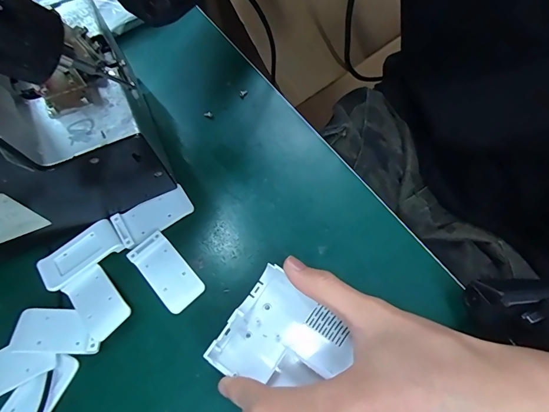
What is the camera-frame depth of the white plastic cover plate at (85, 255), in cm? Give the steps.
Edges: (42, 278), (116, 231)
Actual span across the line of sight: about 6.2 cm
Apparent span = sqrt((116 - 42)^2 + (278 - 231)^2) = 88 px
Focal length: about 360 px
Depth = focal length * actual span / apparent span = 360 * 6.2 / 88 = 25.4 cm
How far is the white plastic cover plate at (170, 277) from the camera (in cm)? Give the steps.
Edges: (143, 241), (191, 303)
Actual span across the line of sight: about 5.5 cm
Apparent span = sqrt((191 - 143)^2 + (303 - 241)^2) = 78 px
Depth = focal length * actual span / apparent span = 360 * 5.5 / 78 = 25.4 cm
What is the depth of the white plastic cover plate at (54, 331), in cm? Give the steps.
Edges: (11, 337), (100, 342)
Actual span across the line of sight: about 5.8 cm
Apparent span = sqrt((100 - 11)^2 + (342 - 337)^2) = 89 px
Depth = focal length * actual span / apparent span = 360 * 5.8 / 89 = 23.5 cm
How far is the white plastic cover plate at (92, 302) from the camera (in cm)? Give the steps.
Edges: (77, 275), (115, 329)
Actual span across the line of sight: about 4.4 cm
Apparent span = sqrt((115 - 77)^2 + (329 - 275)^2) = 66 px
Depth = focal length * actual span / apparent span = 360 * 4.4 / 66 = 24.0 cm
